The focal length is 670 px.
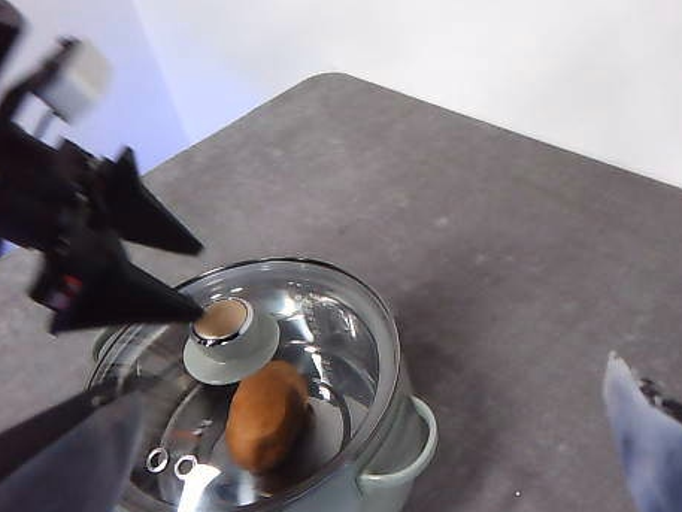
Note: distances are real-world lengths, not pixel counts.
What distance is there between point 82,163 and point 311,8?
0.76 meters

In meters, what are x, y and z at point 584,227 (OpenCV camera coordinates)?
(0.275, -0.032, 0.747)

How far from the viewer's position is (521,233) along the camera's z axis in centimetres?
75.8

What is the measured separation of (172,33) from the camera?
1.44 meters

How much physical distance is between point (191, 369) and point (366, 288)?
0.15 m

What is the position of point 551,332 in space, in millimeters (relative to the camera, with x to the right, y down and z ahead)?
(207, 75, 650)

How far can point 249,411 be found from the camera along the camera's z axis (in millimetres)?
519

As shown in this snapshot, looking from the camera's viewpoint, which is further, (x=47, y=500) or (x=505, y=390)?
(x=505, y=390)

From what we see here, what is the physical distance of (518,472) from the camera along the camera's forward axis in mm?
551

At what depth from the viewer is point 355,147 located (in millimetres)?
947

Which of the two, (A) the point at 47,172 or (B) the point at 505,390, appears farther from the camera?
(B) the point at 505,390

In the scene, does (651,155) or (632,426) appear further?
(651,155)

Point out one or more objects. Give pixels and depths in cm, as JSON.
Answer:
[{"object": "potato", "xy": [267, 415], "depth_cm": 51.8}]

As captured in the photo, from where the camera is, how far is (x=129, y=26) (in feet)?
4.78

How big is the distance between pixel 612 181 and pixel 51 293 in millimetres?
642

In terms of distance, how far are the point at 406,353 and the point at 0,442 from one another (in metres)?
0.58

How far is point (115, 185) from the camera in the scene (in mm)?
426

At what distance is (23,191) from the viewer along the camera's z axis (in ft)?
1.24
